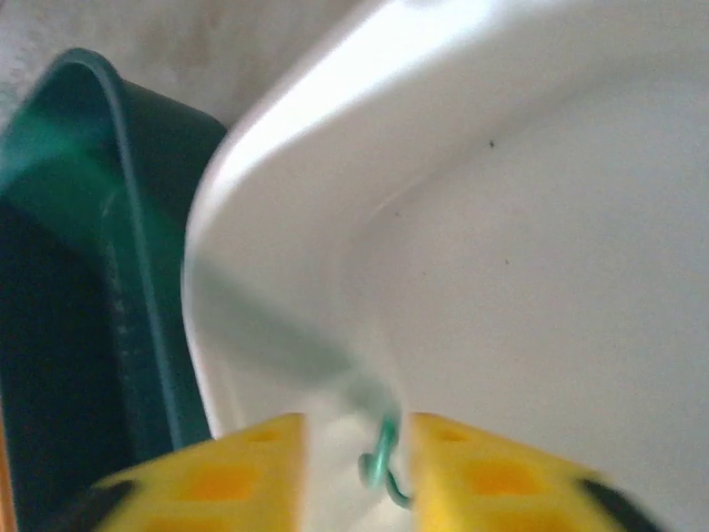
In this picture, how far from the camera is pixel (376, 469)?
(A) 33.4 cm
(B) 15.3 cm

(B)

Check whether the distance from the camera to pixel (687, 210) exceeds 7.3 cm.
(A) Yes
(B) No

(A)

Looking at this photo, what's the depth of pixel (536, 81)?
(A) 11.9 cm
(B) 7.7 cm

(A)

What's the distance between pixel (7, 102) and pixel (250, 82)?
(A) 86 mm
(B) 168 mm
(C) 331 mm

(C)

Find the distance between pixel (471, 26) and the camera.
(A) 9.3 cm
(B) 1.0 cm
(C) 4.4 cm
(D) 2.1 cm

(A)

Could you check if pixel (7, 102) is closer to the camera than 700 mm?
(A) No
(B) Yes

(B)

